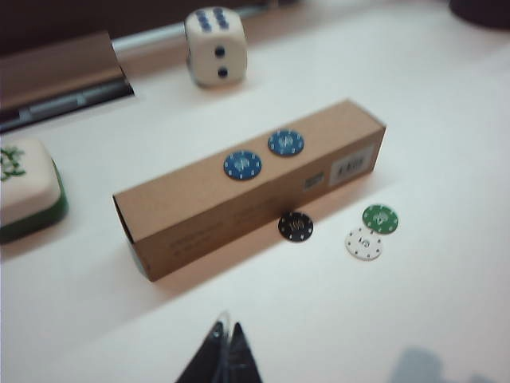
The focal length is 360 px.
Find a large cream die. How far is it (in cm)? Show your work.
Location: (213, 47)
Opposite edges: (188, 49), (246, 44)
Span in the image = √((246 - 188)² + (49 - 44)²) = 58 px
Actual span ≈ 8.5 cm
Distance = focal length × actual span / span in the image = 360 × 8.5 / 58 = 52.8 cm
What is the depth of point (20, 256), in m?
0.38
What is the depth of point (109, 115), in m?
0.53
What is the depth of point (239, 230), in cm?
38.1
